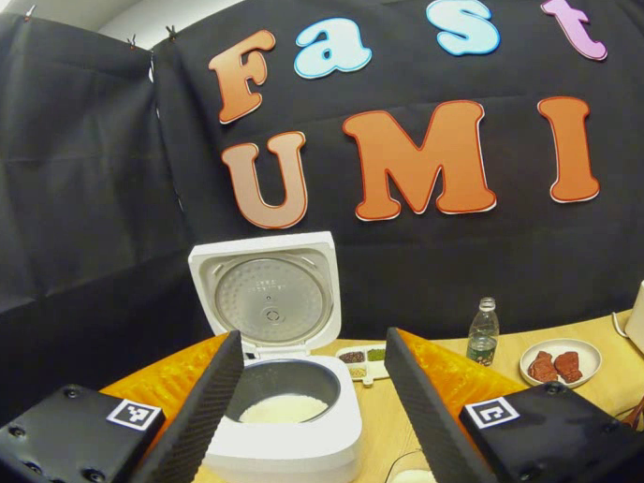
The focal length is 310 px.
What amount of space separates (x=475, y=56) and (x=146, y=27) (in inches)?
56.79

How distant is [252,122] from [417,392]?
936 mm

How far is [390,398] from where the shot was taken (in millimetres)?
511

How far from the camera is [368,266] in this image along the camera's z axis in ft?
2.622

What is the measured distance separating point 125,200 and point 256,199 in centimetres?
43.6

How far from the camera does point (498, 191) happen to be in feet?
1.990

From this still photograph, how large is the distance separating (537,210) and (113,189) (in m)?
1.187

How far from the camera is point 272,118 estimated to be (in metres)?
0.818

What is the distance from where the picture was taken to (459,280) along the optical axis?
704mm

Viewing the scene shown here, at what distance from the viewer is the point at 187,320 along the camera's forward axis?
0.995m

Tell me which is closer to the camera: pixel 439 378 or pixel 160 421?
pixel 160 421

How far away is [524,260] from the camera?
629 millimetres

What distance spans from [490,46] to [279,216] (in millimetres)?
817

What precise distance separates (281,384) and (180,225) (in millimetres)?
799

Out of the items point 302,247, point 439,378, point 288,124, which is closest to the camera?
point 439,378

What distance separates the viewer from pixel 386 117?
662 millimetres

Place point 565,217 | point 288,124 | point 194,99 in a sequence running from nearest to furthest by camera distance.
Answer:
1. point 565,217
2. point 288,124
3. point 194,99

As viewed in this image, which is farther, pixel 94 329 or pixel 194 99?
pixel 194 99

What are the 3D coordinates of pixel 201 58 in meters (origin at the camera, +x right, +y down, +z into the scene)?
(-0.450, -0.774, 0.859)

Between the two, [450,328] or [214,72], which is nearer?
[450,328]

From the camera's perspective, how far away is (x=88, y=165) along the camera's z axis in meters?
0.667

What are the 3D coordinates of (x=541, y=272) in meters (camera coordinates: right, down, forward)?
(0.558, 0.104, 0.610)

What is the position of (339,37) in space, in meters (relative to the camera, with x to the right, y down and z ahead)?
(0.058, -0.645, 0.657)
